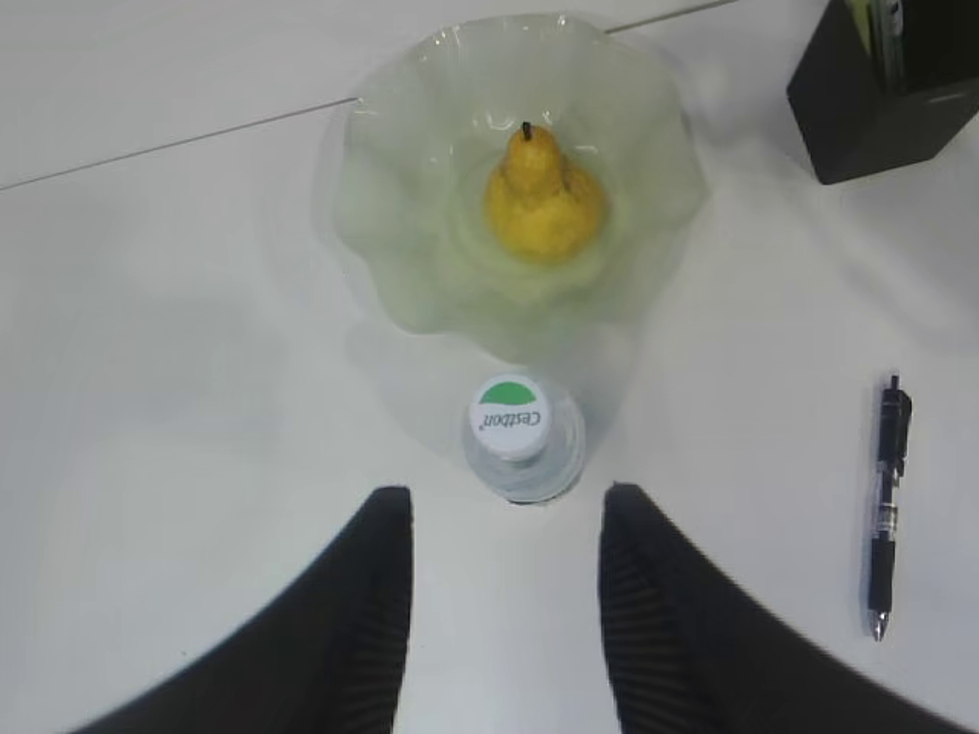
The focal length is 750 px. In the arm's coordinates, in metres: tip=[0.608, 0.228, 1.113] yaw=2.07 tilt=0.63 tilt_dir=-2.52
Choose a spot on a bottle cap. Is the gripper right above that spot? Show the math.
Bottle cap: pixel (511, 405)
Where the gripper would land: (546, 541)
Error right in the picture ≈ -0.009 m
Error up in the picture ≈ 0.050 m
Picture right, in the arm's axes = (cos(yaw), sin(yaw)) = (cos(2.07), sin(2.07)) = (-0.479, 0.878)
Picture up, in the arm's axes = (-sin(yaw), cos(yaw)) = (-0.878, -0.479)
Move = error right · picture right + error up · picture up = -0.009 · (-0.479, 0.878) + 0.050 · (-0.878, -0.479) = (-0.040, -0.032) m
Target = tip + move = (0.608, 0.228) + (-0.040, -0.032) = (0.568, 0.196) m
Length of the move = √((-0.040)² + (-0.032)²) = 0.051 m
Lined up (within 0.02 m)? 0.051 ≥ 0.02, so no
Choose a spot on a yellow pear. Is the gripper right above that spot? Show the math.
Yellow pear: pixel (542, 202)
Where the gripper would land: (546, 541)
Error right in the picture ≈ 0.001 m
Error up in the picture ≈ 0.185 m
Picture right, in the arm's axes = (cos(yaw), sin(yaw)) = (cos(2.07), sin(2.07)) = (-0.479, 0.878)
Picture up, in the arm's axes = (-sin(yaw), cos(yaw)) = (-0.878, -0.479)
Move = error right · picture right + error up · picture up = 0.001 · (-0.479, 0.878) + 0.185 · (-0.878, -0.479) = (-0.163, -0.088) m
Target = tip + move = (0.608, 0.228) + (-0.163, -0.088) = (0.445, 0.140) m
Length of the move = √((-0.163)² + (-0.088)²) = 0.185 m
Lined up (within 0.02 m)? 0.185 ≥ 0.02, so no
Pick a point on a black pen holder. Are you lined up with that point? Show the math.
Black pen holder: pixel (861, 129)
Where the gripper would land: (546, 541)
Error right in the picture ≈ 0.176 m
Error up in the picture ≈ 0.220 m
Picture right, in the arm's axes = (cos(yaw), sin(yaw)) = (cos(2.07), sin(2.07)) = (-0.479, 0.878)
Picture up, in the arm's axes = (-sin(yaw), cos(yaw)) = (-0.878, -0.479)
Move = error right · picture right + error up · picture up = 0.176 · (-0.479, 0.878) + 0.220 · (-0.878, -0.479) = (-0.277, 0.049) m
Target = tip + move = (0.608, 0.228) + (-0.277, 0.049) = (0.331, 0.277) m
Length of the move = √((-0.277)² + 0.049²) = 0.281 m
Lined up (within 0.02 m)? 0.281 ≥ 0.02, so no
